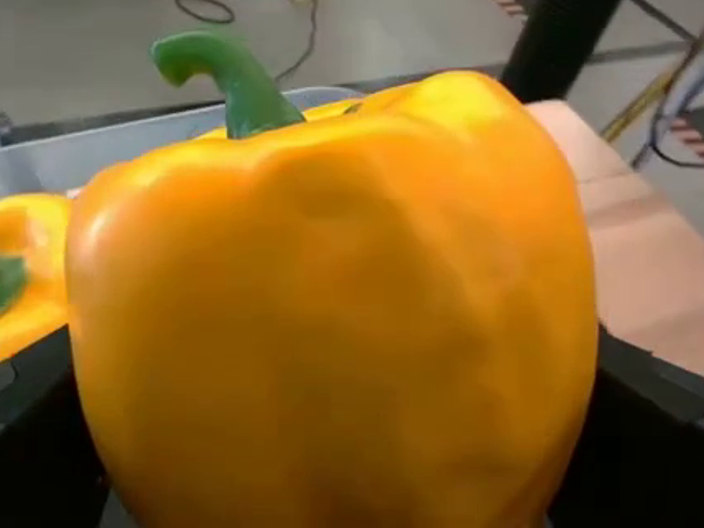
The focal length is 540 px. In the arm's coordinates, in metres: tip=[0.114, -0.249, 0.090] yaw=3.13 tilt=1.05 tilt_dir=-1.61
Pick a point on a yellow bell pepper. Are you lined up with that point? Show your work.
Yellow bell pepper: pixel (326, 314)
Where the gripper would land, going straight down: (330, 323)
Error right in the image ≈ -0.008 m
Error up in the image ≈ -0.024 m
Image right, in the arm's axes = (cos(yaw), sin(yaw)) = (cos(3.13), sin(3.13)) = (-1.000, 0.012)
Image up, in the arm's axes = (-sin(yaw), cos(yaw)) = (-0.012, -1.000)
Move = error right × image right + error up × image up = -0.008 × (-1.000, 0.012) + (-0.024) × (-0.012, -1.000) = (0.008, 0.024) m
Target = tip + move = (0.114, -0.249) + (0.008, 0.024) = (0.122, -0.225) m
Distance to move = √(0.008² + 0.024²) = 0.025 m
Lined up (within 0.02 m)? 0.025 ≥ 0.02, so no
